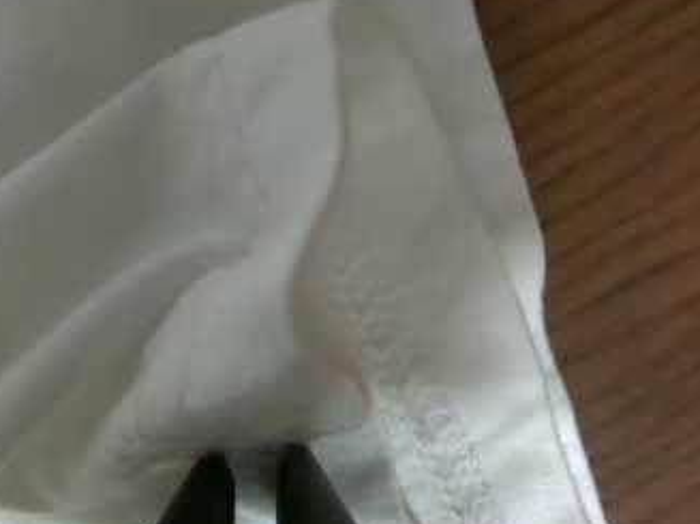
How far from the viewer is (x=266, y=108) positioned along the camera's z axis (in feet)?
0.272

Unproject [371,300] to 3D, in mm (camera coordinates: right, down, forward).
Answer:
(2, 5, 91)

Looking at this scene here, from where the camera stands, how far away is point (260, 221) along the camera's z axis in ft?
0.283

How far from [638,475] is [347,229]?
0.059 m

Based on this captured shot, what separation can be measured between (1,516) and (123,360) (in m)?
0.029

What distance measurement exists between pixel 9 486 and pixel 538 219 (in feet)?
0.260

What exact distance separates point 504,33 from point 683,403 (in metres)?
0.059

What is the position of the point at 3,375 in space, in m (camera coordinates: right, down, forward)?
(-0.045, 0.015, 0.085)

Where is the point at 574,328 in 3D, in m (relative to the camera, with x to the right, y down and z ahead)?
(0.030, 0.009, 0.099)

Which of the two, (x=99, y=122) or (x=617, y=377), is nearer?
(x=99, y=122)

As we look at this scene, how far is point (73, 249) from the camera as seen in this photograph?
83 millimetres

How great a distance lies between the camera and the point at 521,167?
92mm

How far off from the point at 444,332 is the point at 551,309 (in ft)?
0.050

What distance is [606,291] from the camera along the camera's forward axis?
0.324 ft

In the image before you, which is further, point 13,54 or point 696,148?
point 696,148

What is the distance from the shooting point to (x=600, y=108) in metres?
0.091

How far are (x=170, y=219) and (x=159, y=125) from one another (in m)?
0.012

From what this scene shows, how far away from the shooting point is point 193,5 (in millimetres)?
78

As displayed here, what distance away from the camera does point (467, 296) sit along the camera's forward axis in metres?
0.094

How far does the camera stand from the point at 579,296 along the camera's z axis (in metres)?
0.098
